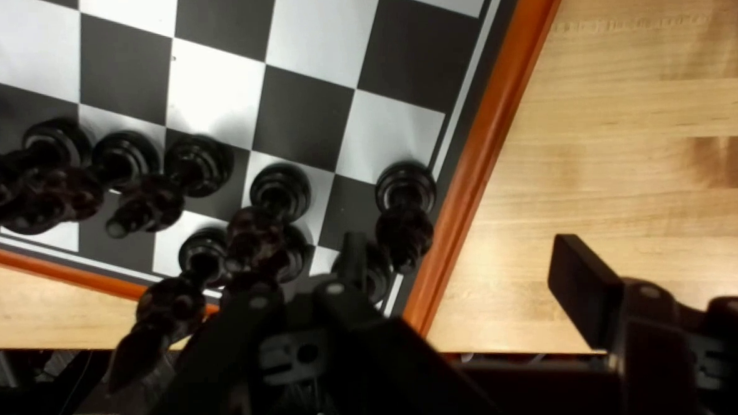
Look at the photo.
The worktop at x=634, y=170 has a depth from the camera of 21.8 centimetres.
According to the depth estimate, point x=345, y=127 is 20.2 centimetres from the camera.
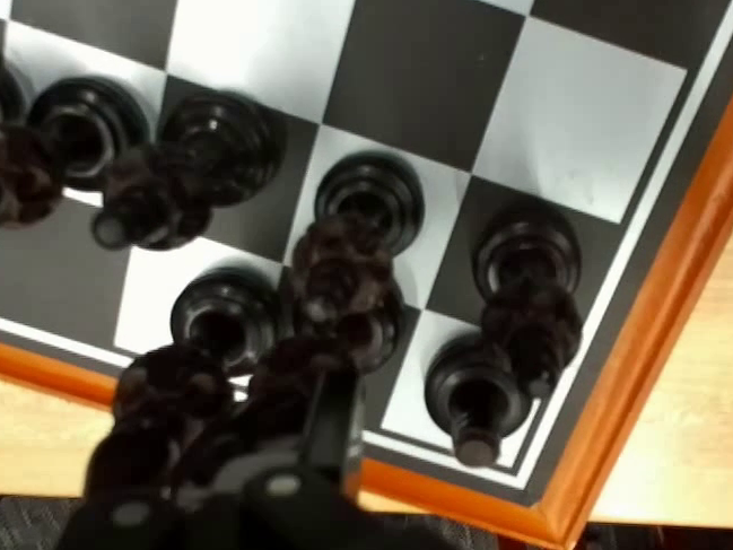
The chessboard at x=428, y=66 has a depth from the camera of 20.0 centimetres.
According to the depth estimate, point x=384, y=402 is 23.6 centimetres from the camera.
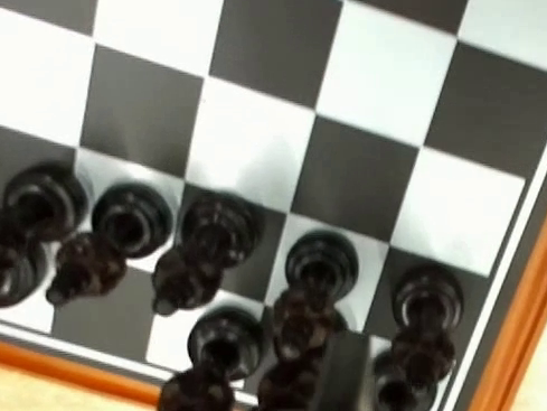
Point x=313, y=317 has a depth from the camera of 26.8 centimetres.
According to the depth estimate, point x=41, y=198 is 32.1 centimetres from the camera.
